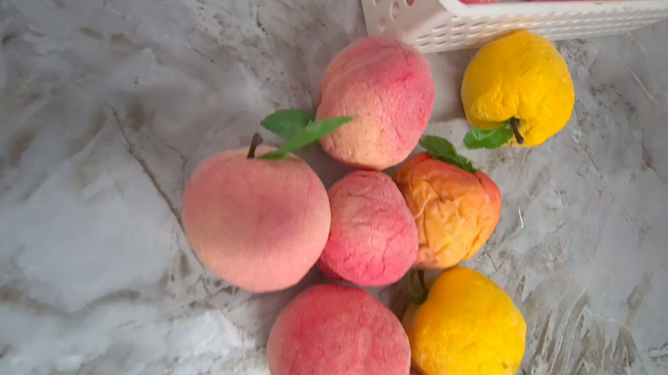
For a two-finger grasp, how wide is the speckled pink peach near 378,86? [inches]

Around 2.4 in across.

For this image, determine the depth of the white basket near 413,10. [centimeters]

That's 19.0 cm.

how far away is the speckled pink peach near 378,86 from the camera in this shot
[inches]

Close to 6.6 in.

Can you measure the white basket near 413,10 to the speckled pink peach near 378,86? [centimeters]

approx 5.4 cm

